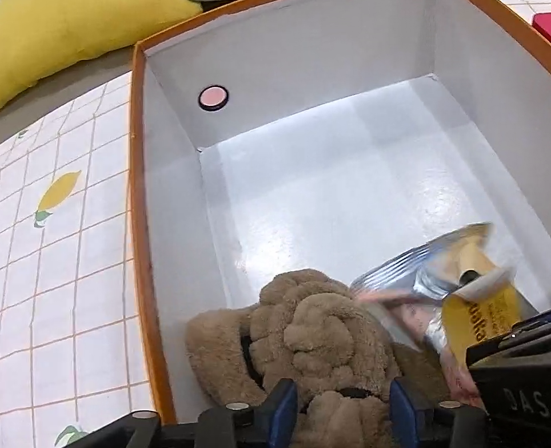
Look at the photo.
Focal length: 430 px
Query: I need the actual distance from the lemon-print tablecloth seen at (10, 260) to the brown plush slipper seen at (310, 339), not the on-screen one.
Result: 34.1 cm
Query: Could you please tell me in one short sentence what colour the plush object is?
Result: The plush object is brown.
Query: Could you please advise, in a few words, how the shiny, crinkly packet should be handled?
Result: Grip gently, without crushing it
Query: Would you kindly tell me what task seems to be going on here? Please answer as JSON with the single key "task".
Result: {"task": "moving items into or out of a box"}
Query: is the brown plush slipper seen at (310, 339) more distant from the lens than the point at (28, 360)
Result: no
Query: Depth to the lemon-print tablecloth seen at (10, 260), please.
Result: 35.5 cm
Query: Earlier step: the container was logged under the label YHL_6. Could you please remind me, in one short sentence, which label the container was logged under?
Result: The container was logged under the label YHL_6.
